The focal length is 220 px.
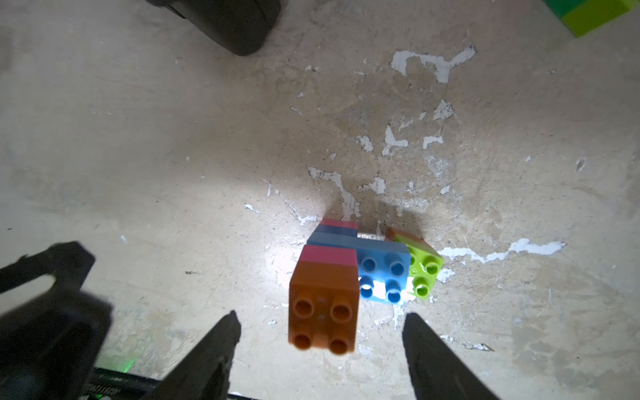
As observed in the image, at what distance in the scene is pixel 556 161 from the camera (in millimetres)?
175

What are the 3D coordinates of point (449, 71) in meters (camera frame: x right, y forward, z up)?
(0.101, 0.173, 0.092)

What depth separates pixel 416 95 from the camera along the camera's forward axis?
17.8 cm

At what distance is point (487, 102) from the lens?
0.17m

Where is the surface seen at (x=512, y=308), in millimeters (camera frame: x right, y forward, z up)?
(168, 194, -88)

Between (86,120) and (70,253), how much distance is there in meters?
0.16

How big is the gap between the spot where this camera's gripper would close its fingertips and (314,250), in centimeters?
3.9

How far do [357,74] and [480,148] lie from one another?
113mm

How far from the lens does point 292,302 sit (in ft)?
0.32

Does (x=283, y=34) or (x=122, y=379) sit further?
(x=122, y=379)

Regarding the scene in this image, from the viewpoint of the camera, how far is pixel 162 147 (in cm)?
20.4

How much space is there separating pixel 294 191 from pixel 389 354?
168 mm

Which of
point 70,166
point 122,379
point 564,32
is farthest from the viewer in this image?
point 122,379

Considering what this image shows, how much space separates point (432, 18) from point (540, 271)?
0.21 metres

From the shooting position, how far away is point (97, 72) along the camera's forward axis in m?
0.20

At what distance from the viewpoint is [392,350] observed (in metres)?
0.21

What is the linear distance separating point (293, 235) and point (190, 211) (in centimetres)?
9.9

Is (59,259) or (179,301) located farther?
(179,301)

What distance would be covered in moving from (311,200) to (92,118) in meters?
0.21

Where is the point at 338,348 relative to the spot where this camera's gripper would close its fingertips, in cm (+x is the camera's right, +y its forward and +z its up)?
(0.8, 0.4, -1.1)

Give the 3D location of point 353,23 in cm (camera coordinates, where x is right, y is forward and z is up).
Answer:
(2.8, 17.5, 12.7)

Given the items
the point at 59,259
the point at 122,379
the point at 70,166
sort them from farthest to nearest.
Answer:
the point at 122,379
the point at 70,166
the point at 59,259

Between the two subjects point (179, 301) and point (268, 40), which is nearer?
point (268, 40)

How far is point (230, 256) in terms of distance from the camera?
213 millimetres

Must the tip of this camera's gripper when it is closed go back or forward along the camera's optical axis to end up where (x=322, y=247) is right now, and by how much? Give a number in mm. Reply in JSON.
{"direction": "forward", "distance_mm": 36}

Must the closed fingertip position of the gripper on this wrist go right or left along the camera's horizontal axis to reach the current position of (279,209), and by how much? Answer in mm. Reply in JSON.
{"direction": "left", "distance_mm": 36}

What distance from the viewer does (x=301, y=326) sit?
9.9cm
